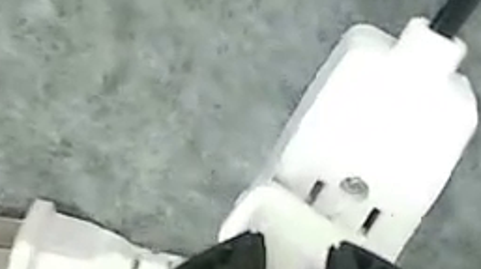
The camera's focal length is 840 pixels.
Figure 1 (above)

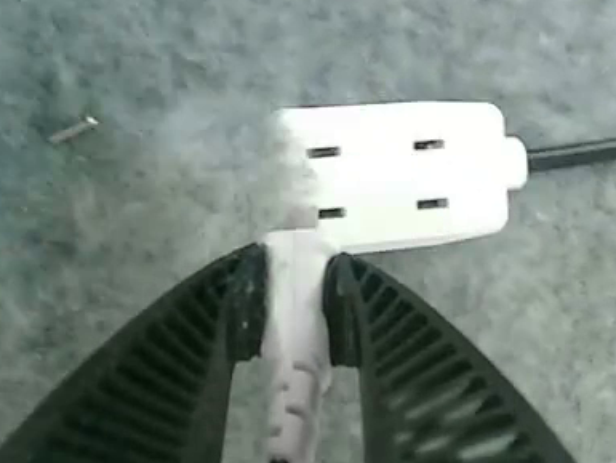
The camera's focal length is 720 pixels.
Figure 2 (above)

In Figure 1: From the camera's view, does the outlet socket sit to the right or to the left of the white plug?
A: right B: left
A: right

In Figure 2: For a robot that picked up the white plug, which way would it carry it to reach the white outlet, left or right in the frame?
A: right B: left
A: right

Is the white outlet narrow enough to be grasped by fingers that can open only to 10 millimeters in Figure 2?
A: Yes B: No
B: No

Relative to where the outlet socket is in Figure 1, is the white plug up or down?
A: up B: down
B: down

